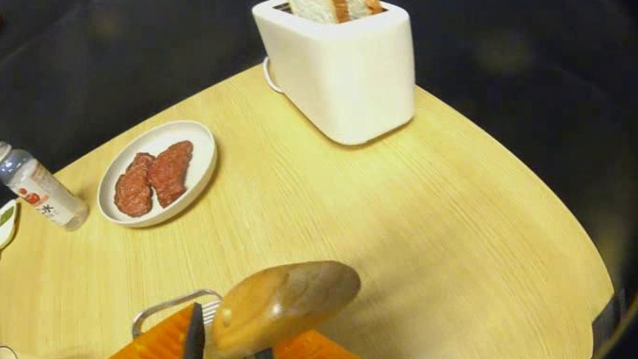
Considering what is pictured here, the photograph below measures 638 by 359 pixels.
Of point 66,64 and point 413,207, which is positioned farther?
point 66,64

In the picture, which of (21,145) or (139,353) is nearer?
(139,353)

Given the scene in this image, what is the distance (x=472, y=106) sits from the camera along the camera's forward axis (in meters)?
0.644

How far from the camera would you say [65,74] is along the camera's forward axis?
0.389 m

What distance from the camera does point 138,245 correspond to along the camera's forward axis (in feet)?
1.040

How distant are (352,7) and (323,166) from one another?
0.201 meters

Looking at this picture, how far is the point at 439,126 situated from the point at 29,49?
2.292 feet

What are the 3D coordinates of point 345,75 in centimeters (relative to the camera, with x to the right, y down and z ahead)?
(3.0, -10.8, 26.8)

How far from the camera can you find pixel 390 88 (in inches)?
11.67

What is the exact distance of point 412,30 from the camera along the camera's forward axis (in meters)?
0.611

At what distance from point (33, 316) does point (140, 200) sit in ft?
0.920

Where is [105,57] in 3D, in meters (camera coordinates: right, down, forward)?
(-0.383, -0.271, 0.418)

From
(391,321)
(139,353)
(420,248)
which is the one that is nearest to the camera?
(139,353)

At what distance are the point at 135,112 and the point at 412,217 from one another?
568 millimetres

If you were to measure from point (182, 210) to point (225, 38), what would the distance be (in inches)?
16.13

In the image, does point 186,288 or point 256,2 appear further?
point 256,2

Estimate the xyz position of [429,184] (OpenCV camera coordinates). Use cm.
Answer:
(12.0, 0.6, 30.5)

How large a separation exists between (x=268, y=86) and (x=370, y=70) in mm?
271

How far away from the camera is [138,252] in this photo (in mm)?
310

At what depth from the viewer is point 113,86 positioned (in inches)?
18.33

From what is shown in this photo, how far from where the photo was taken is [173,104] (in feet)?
1.847

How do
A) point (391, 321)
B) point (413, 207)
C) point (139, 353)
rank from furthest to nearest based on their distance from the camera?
point (413, 207)
point (391, 321)
point (139, 353)

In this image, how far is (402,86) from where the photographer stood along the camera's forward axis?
30.3cm
